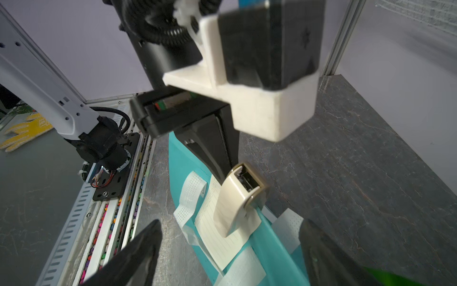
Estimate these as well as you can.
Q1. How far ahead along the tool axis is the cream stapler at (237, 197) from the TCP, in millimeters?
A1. 29

